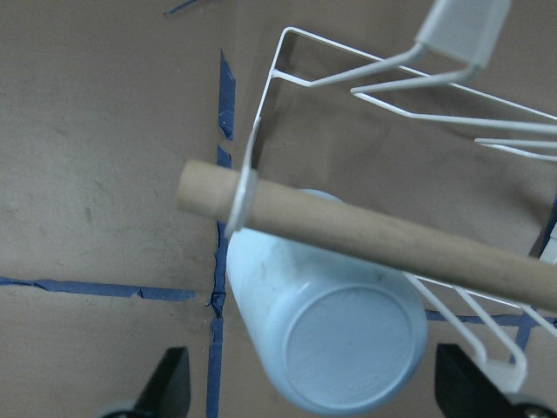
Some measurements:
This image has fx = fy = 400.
- The wooden dowel left of the gripper? Answer yes or no.
- yes
